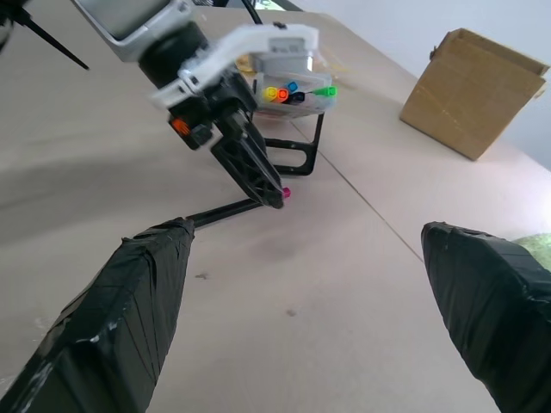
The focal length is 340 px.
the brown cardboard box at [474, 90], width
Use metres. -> 0.128 m.
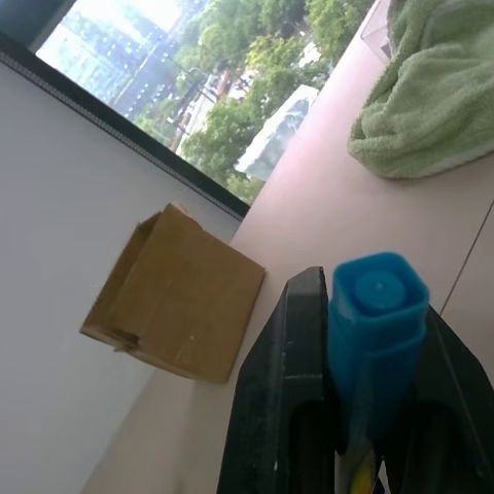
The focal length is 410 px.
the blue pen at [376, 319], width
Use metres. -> 0.013 m.
